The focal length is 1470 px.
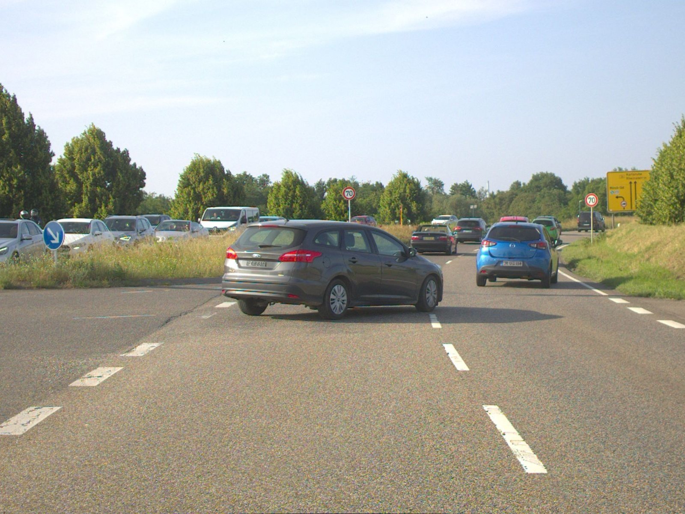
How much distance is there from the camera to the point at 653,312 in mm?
24894

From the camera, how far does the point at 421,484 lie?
862 centimetres

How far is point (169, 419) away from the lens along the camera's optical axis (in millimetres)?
11232

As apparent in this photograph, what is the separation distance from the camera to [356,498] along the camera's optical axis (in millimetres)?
8066

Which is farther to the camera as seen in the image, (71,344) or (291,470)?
(71,344)

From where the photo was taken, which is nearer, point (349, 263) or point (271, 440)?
point (271, 440)

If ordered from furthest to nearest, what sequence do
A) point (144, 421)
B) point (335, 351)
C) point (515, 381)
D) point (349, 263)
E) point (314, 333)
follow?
point (349, 263) > point (314, 333) > point (335, 351) > point (515, 381) > point (144, 421)

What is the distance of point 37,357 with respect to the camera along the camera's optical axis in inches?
623

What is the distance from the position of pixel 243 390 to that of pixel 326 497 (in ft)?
16.4

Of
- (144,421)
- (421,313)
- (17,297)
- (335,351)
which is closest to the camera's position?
(144,421)

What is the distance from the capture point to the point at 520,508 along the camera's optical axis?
785cm

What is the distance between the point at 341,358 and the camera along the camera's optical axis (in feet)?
52.9

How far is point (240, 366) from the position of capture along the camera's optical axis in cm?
1511

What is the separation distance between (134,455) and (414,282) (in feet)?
46.4

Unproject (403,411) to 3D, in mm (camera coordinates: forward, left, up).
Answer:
(11730, -483, -1230)

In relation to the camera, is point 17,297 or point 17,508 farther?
point 17,297

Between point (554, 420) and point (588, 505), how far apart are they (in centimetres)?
346

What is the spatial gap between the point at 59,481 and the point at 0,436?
1.91 metres

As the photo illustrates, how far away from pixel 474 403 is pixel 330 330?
7.81 metres

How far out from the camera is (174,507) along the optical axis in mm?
7776

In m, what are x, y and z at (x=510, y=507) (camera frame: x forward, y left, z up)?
(7.95, -0.91, -1.35)

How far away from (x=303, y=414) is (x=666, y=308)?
15824 mm

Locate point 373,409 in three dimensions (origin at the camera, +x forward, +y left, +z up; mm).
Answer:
(11907, -253, -1228)
